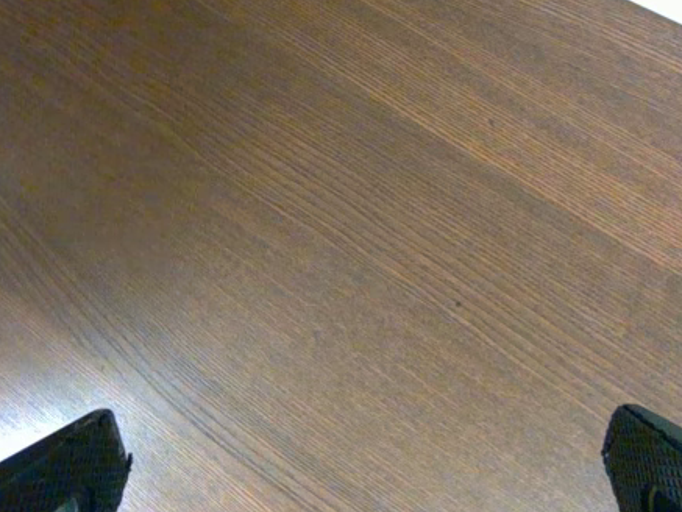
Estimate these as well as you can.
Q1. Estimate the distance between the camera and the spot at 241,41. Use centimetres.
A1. about 40.2 centimeters

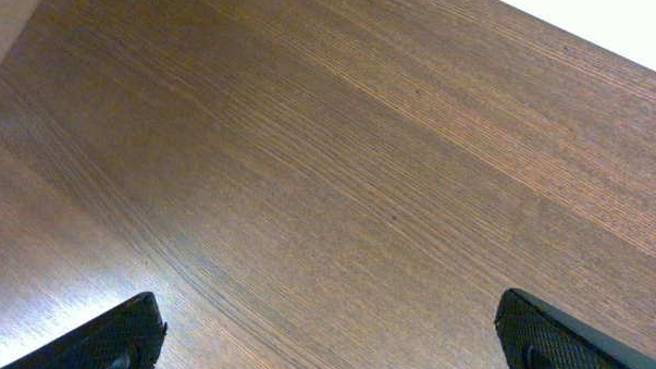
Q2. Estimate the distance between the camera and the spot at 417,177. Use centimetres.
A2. about 34.4 centimeters

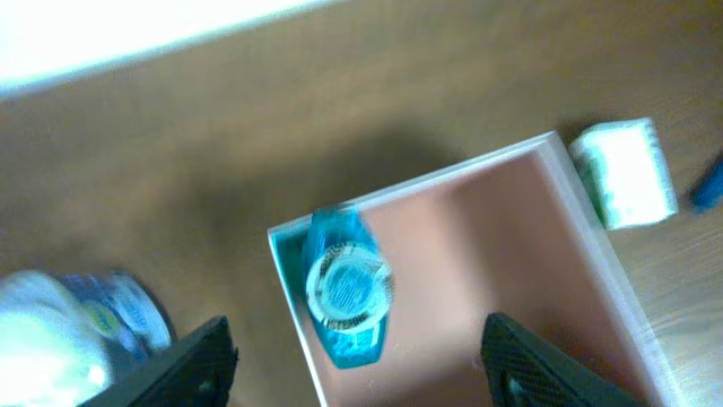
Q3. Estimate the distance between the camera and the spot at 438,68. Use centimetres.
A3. about 35.2 centimeters

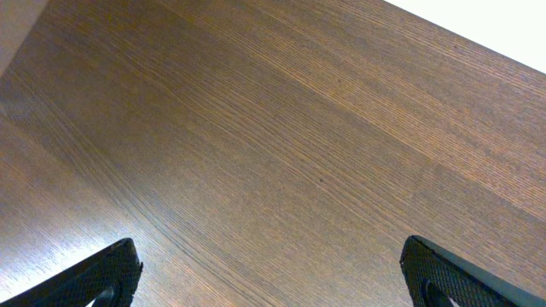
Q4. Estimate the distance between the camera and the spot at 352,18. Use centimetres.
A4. about 36.3 centimeters

